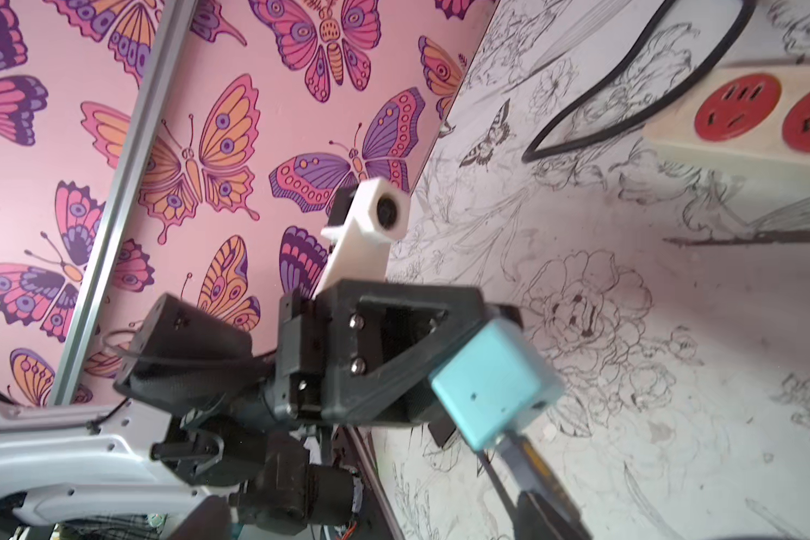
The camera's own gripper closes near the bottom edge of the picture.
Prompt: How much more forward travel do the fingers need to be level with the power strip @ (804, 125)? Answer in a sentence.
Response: The approach depth from the fingertips to the power strip @ (804, 125) is about 14.0 cm.

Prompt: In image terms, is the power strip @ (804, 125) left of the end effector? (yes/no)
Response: no

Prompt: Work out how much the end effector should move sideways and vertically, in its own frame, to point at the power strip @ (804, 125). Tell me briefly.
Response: Go 21.5 cm to the right and 8.2 cm up.

